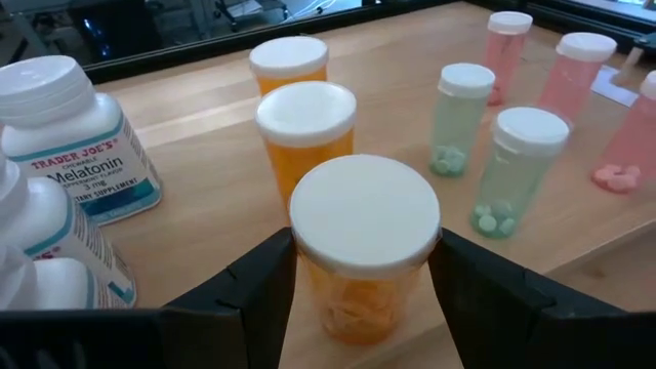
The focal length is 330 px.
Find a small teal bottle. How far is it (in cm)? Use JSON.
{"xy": [467, 78], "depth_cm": 16.3}
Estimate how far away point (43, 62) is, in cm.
15.5
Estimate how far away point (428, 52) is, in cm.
44.3
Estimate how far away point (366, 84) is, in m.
0.388
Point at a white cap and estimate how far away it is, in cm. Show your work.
Location: (363, 204)
Edges: (290, 217), (440, 217)
Span in pixels = 440 − 290 = 150 px
Physical span ≈ 4.3 cm
Distance from the camera = focal length × physical span / span in pixels = 330 × 4.3 / 150 = 9.5 cm
